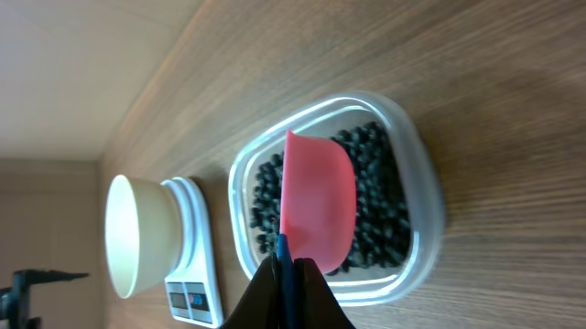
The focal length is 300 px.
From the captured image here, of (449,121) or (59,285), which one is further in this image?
(59,285)

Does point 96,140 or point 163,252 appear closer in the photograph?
point 163,252

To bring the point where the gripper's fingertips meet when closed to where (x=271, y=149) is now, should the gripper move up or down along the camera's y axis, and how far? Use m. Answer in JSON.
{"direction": "up", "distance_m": 0.046}

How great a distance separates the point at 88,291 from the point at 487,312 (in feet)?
3.75

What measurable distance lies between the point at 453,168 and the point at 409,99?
5.8cm

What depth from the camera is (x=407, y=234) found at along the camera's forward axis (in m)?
0.17

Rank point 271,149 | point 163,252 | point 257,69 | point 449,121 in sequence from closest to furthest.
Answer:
point 449,121
point 271,149
point 257,69
point 163,252

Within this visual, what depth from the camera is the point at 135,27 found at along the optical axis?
0.49m

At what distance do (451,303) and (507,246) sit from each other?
0.172ft

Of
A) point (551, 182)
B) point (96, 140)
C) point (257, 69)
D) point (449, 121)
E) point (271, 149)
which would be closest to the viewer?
point (551, 182)

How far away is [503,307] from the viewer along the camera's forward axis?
17.0 centimetres

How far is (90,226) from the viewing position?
39.43 inches

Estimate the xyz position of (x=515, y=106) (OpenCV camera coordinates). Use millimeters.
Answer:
(128, -33, 167)

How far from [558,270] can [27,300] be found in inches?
23.86

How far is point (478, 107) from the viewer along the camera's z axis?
0.18 meters

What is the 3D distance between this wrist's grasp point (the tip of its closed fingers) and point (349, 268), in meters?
0.11

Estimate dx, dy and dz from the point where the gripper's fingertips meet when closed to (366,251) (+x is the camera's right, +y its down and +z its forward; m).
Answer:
(0.048, 0.020, 0.089)

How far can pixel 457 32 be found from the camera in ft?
0.62

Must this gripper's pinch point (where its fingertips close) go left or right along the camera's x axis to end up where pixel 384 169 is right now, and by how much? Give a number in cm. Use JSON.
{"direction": "right", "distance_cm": 5.7}

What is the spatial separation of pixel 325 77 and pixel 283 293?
228 millimetres

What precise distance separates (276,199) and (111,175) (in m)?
0.85

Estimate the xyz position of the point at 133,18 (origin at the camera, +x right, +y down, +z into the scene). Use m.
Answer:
(-0.250, -0.232, 0.470)

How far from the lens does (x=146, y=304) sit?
24.99 inches

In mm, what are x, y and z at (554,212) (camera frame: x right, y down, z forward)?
(139, 26, 154)

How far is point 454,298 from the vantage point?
7.43 inches

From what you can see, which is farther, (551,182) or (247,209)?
(247,209)

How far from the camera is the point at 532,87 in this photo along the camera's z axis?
0.16m
